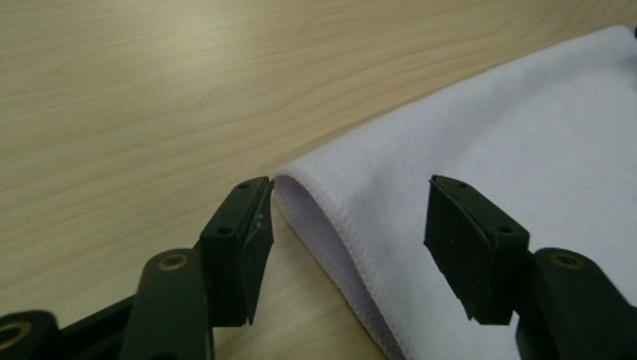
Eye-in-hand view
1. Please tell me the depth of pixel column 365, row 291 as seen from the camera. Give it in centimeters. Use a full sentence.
Pixel column 365, row 291 has a depth from the camera of 12 centimeters.
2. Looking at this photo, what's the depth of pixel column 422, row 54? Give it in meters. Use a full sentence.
From where the picture was taken, pixel column 422, row 54 is about 0.23 meters away.
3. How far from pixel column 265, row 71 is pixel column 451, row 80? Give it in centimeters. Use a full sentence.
From pixel column 451, row 80 to pixel column 265, row 71 it is 13 centimeters.
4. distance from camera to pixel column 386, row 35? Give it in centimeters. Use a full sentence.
Measured from the camera, pixel column 386, row 35 is 23 centimeters away.
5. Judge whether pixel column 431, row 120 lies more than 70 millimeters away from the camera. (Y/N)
Y
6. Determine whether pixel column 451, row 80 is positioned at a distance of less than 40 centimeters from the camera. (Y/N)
Y
